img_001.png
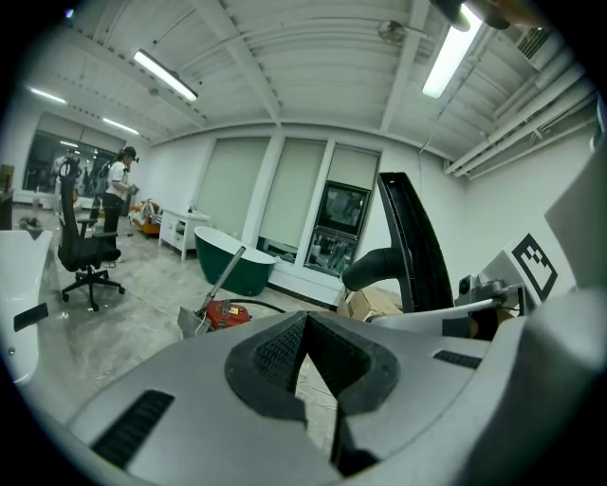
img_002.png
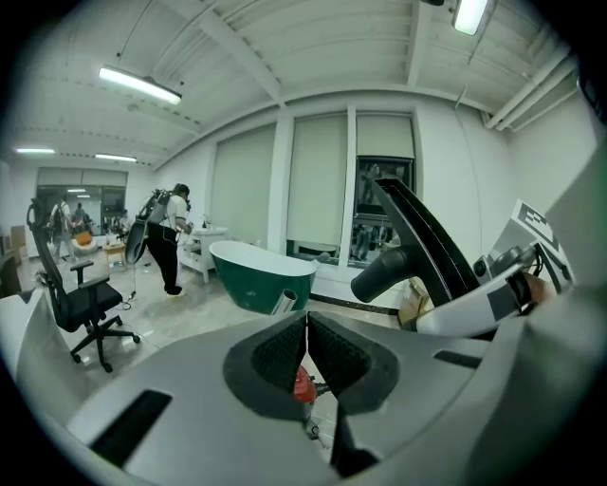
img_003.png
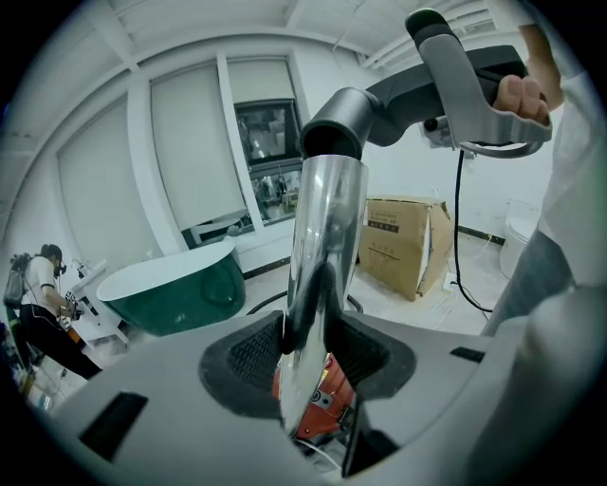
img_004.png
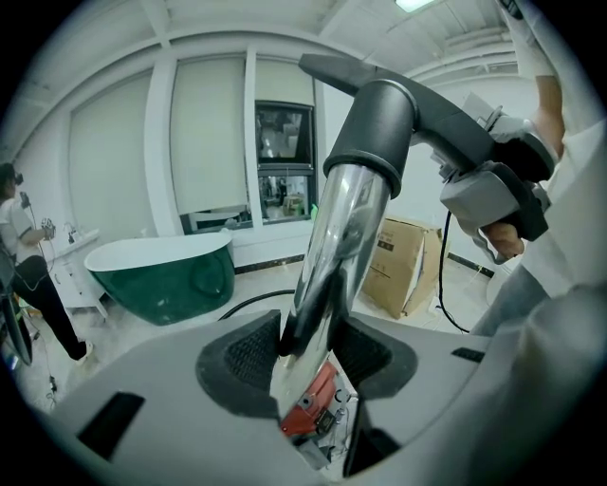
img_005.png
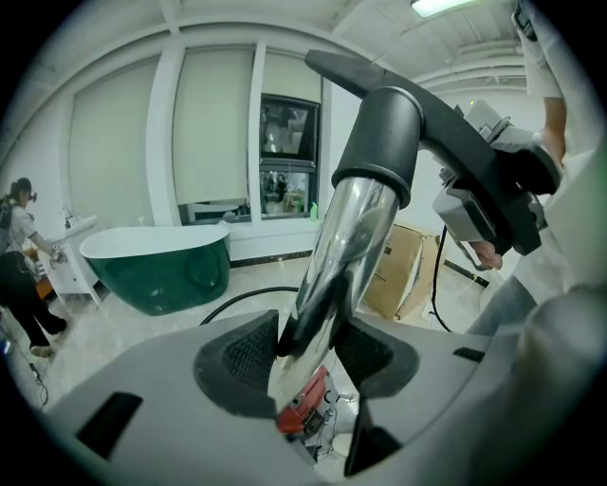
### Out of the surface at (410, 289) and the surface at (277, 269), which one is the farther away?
surface at (277, 269)

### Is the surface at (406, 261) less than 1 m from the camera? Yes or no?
yes

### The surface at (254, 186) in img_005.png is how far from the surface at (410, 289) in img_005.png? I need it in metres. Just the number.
1.52

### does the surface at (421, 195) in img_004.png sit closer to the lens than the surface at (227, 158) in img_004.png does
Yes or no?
no

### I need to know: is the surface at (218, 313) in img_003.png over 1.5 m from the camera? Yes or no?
no

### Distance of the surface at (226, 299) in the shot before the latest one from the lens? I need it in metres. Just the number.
1.07

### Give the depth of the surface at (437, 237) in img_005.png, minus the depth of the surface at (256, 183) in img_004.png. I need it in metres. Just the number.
-0.58

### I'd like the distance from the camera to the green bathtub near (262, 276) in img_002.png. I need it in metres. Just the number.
1.26

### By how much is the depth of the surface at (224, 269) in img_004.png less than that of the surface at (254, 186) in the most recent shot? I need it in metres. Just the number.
0.29

